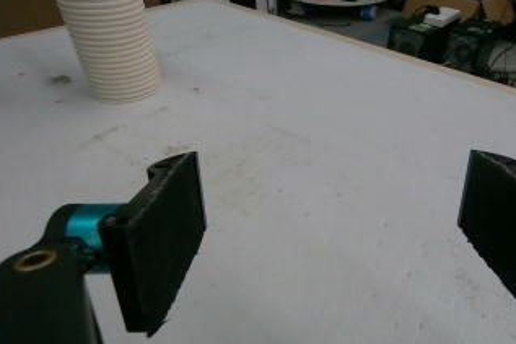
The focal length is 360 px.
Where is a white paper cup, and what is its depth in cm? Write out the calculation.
Pixel: (106, 25)
Edges: (77, 53), (148, 35)
Apparent size = √((148 - 77)² + (53 - 35)²) = 73 px
True size ≈ 6.8 cm
Distance = focal length × true size / apparent size = 360 × 6.8 / 73 = 33.5 cm
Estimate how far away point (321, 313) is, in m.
0.195
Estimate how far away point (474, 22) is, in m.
1.651
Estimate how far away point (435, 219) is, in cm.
25.2
